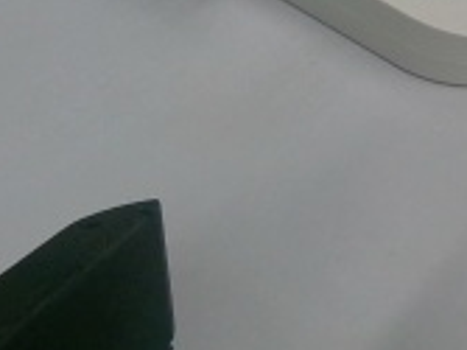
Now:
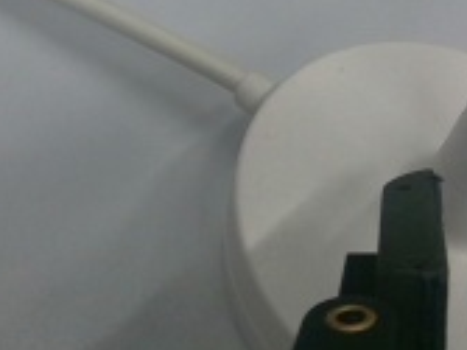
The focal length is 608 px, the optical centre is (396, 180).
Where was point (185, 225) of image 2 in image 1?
out of view
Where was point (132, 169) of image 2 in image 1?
out of view
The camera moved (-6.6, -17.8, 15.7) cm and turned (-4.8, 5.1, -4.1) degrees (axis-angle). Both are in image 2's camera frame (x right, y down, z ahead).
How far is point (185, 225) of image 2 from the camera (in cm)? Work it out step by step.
Match in image 1: out of view, so can't triangulate
Estimated depth ≈ 14.9 cm
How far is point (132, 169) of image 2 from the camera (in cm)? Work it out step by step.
Match in image 1: out of view, so can't triangulate
Estimated depth ≈ 15.3 cm
